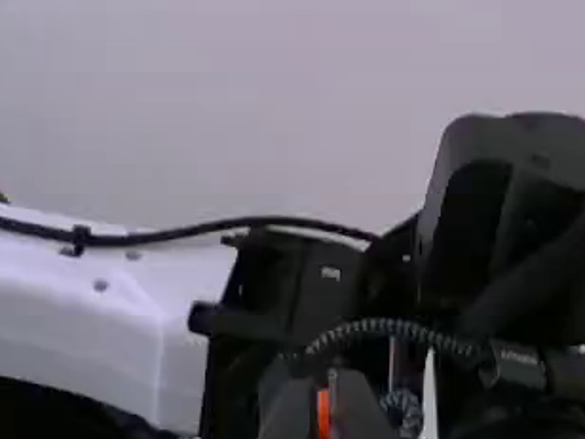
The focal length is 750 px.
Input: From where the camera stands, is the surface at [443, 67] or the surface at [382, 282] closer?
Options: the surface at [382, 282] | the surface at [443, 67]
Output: the surface at [382, 282]
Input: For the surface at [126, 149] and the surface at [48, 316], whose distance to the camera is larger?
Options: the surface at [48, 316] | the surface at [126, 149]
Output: the surface at [126, 149]
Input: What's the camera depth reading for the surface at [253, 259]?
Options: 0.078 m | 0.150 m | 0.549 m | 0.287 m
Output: 0.287 m
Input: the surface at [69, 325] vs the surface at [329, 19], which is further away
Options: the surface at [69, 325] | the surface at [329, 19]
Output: the surface at [329, 19]
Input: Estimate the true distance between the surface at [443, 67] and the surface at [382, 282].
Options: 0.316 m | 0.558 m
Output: 0.558 m
